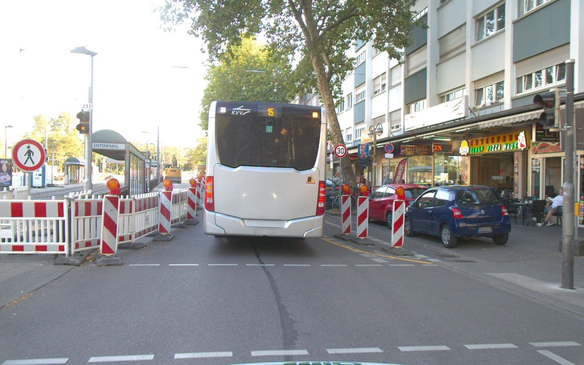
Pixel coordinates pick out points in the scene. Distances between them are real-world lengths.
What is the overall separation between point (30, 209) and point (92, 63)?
18.3ft

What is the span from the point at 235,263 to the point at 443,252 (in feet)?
17.2

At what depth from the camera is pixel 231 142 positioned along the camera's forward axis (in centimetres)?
968

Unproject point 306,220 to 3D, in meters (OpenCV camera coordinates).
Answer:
(0.20, 0.77, 9.87)

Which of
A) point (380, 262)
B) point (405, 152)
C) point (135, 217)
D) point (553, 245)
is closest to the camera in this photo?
point (380, 262)

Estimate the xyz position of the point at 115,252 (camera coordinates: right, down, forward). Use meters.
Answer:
(-3.35, 1.28, 9.05)

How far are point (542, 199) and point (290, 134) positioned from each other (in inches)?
399

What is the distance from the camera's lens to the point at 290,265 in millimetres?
9136

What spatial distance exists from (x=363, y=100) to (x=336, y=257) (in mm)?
28648

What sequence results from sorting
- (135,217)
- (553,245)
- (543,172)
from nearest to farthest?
(135,217)
(553,245)
(543,172)

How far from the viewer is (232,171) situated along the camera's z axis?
9.66 m

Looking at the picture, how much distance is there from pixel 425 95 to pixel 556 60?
10.1 m

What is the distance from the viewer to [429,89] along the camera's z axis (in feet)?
85.4

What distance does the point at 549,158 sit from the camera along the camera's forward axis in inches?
720

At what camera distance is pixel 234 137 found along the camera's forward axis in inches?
382

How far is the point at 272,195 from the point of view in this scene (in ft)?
32.1

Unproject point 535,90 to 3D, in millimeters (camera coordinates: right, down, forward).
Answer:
(8607, -3061, 17742)

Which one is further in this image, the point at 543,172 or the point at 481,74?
the point at 481,74

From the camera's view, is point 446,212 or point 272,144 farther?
point 446,212

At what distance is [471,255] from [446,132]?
407 inches

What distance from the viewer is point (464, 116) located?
1917 centimetres

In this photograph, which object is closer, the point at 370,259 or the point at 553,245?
the point at 370,259

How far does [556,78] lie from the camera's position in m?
16.8
